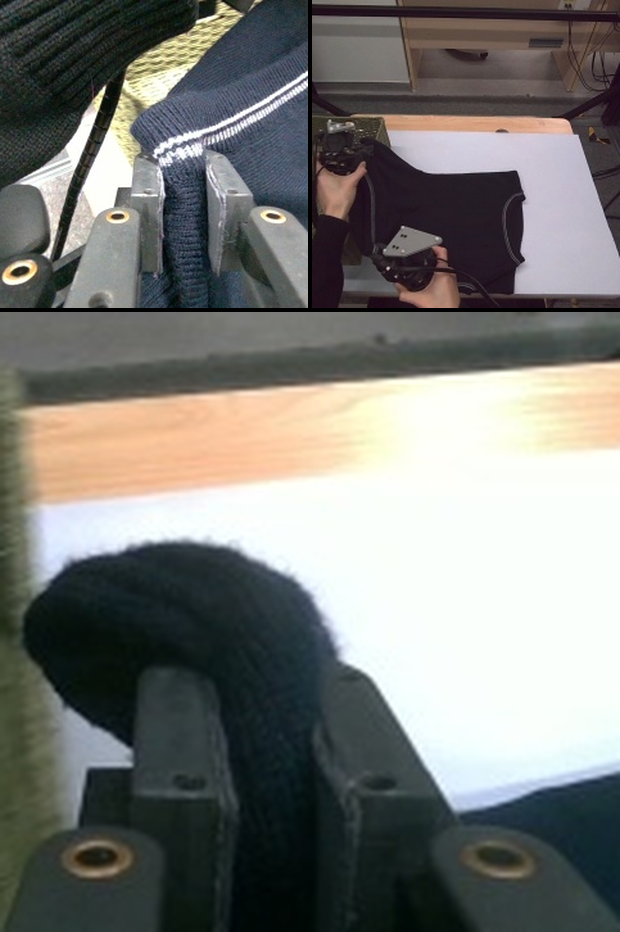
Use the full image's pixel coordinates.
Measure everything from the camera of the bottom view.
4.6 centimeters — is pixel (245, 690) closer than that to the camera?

no

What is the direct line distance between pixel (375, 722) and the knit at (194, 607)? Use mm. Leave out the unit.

24

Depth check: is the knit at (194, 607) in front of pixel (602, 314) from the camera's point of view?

yes

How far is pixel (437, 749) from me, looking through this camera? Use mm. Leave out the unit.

339

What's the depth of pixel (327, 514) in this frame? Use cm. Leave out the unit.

41.1

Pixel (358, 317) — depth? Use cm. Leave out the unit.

165.0

